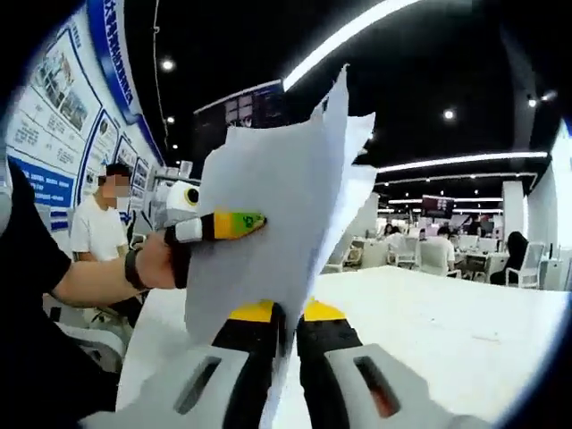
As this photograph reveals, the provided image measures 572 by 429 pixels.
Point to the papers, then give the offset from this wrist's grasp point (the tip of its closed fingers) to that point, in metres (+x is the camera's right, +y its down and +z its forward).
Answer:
(277,224), offset (-0.019, -0.048, 0.050)

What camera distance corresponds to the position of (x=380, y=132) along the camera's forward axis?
297.5cm

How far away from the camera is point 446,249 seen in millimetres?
1536

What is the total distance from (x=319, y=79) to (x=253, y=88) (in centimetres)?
196.1

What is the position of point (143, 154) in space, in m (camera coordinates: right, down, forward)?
(-2.857, -1.256, 2.811)

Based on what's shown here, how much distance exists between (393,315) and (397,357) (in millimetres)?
190

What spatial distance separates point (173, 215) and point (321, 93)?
2.889m

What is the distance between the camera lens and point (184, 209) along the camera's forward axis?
230 mm

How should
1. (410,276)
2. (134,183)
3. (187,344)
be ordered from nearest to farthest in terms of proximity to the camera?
(187,344)
(410,276)
(134,183)

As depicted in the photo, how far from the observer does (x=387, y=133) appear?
9.596 feet

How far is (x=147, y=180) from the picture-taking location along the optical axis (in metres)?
3.393

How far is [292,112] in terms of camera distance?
293.9 centimetres

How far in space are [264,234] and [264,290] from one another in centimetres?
5.4

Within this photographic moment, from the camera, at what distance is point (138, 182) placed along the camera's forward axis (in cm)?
282.3

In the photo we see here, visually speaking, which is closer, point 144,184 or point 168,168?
point 144,184

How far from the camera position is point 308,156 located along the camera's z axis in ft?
0.553

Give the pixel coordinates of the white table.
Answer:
[446, 313]

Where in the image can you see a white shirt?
(98, 232)

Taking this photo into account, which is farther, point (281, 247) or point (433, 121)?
point (433, 121)

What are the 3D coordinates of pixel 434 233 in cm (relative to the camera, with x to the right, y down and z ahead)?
(225.1, 25.6, 218.5)
